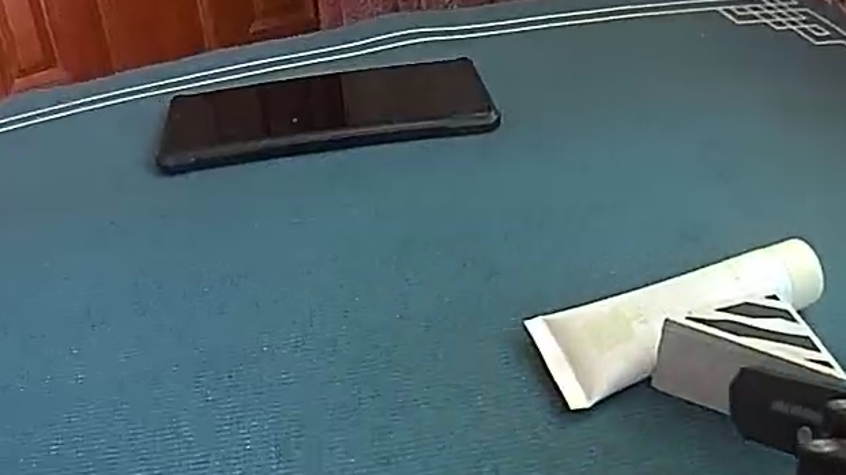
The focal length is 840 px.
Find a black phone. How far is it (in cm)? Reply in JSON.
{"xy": [397, 102], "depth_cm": 40.3}
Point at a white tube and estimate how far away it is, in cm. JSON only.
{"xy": [601, 349], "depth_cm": 24.7}
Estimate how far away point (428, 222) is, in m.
0.333
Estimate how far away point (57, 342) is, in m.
0.304
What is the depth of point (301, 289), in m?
0.310
